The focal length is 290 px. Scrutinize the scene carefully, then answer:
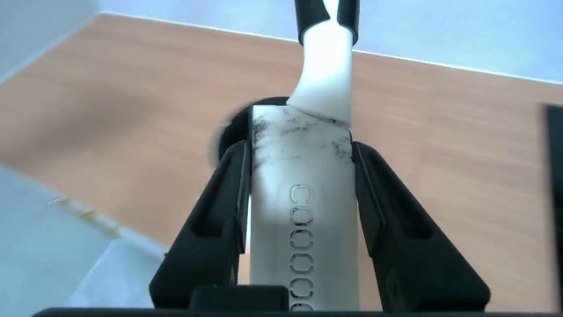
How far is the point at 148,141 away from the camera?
60.5cm

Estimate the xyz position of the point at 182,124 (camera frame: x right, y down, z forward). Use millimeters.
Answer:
(-209, -74, 621)

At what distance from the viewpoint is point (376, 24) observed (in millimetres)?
571

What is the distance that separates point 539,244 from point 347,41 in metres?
0.403

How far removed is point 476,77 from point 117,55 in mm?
949

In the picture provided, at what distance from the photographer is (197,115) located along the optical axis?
0.633 metres

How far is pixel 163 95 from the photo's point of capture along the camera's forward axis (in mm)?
702

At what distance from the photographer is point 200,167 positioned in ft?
1.761

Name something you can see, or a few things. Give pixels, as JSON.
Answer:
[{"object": "perforated blade", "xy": [303, 230]}]

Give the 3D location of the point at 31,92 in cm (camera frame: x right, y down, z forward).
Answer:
(-71.1, -18.9, 81.8)

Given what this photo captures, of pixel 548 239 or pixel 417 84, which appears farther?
pixel 417 84

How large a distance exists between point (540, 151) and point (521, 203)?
0.113m

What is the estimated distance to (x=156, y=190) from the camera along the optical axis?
20.38 inches

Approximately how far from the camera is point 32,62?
0.835 meters

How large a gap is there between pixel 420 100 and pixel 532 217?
26.1cm

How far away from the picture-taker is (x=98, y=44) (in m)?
0.923

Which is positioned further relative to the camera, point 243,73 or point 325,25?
point 243,73

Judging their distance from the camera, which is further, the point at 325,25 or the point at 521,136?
the point at 521,136
